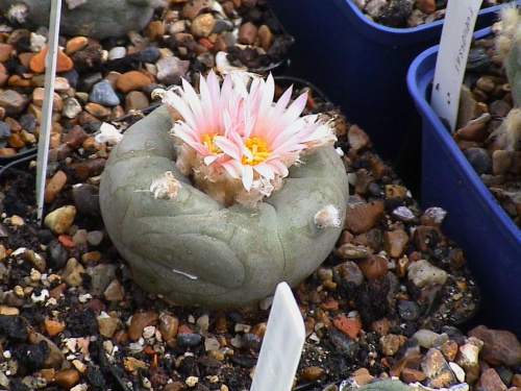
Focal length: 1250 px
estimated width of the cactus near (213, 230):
73 millimeters.
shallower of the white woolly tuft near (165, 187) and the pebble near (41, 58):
The white woolly tuft.
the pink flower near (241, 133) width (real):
49 millimeters.
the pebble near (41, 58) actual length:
16 millimeters.
